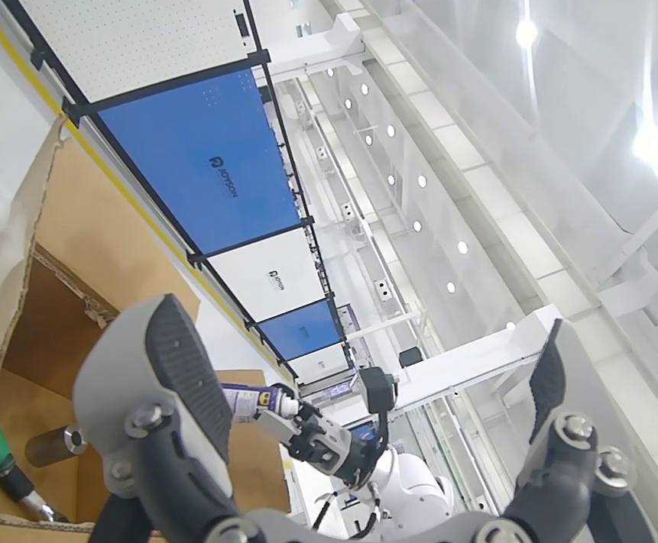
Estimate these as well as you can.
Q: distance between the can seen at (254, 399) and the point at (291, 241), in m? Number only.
3.332

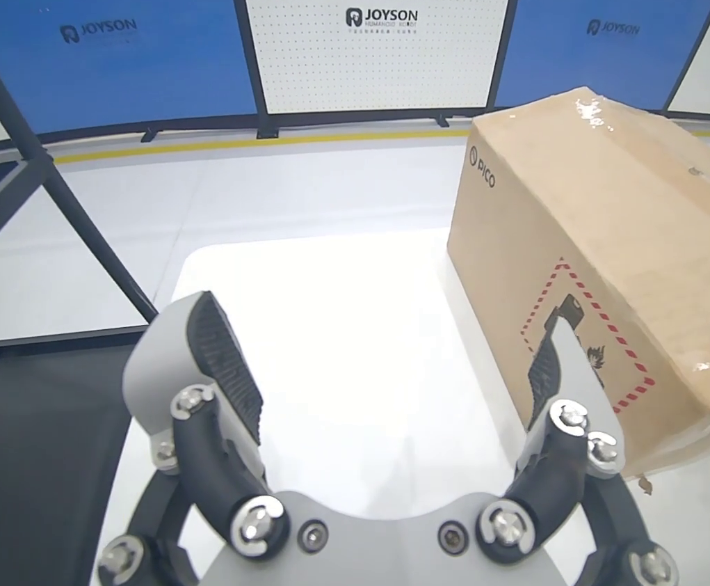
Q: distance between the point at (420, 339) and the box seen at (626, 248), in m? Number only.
0.202

